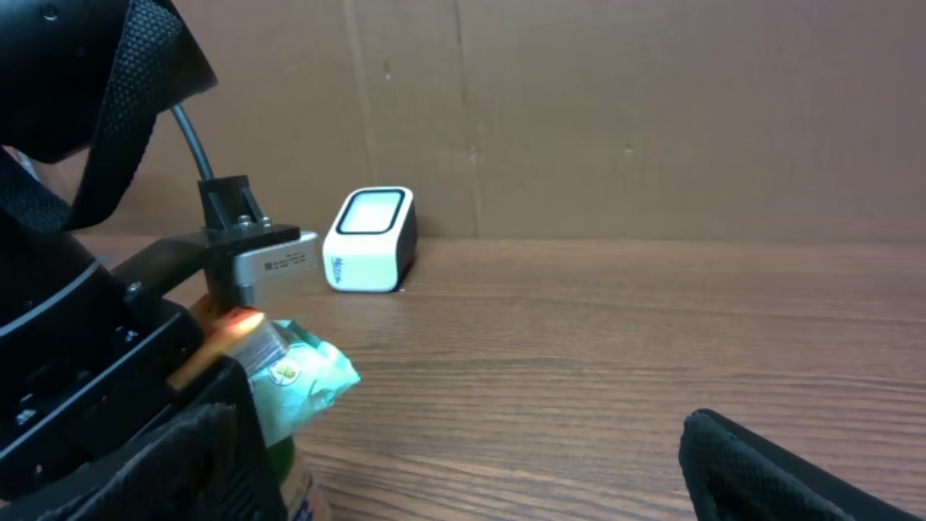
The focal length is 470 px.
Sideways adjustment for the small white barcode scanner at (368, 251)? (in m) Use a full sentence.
For the fingers to line up with the small white barcode scanner at (368, 251), the hand should shift 0.102 meters to the left.

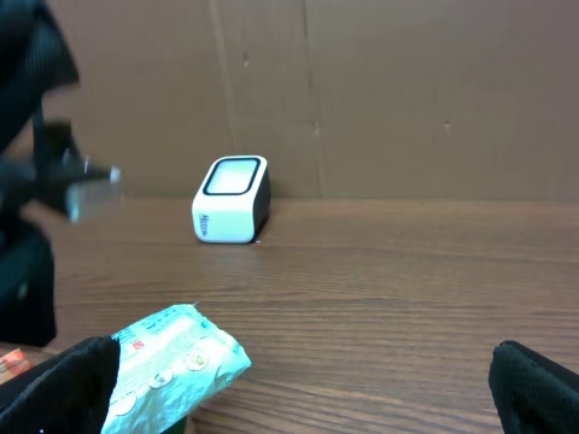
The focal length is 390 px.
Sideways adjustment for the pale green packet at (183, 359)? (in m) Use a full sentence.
For the fingers to line up with the pale green packet at (183, 359), the hand should shift 0.066 meters to the left.

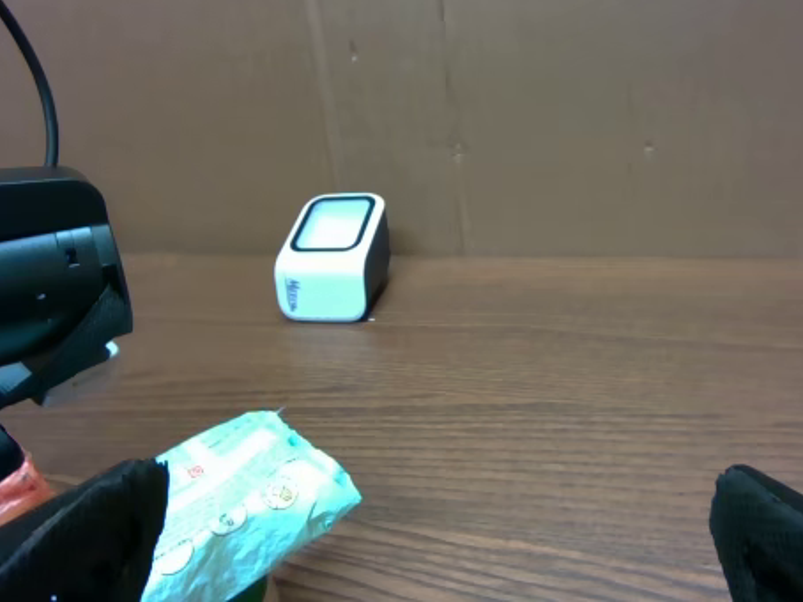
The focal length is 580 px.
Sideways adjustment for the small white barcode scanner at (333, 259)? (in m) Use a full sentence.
For the fingers to line up with the small white barcode scanner at (333, 259), the hand should shift 0.100 meters to the left.

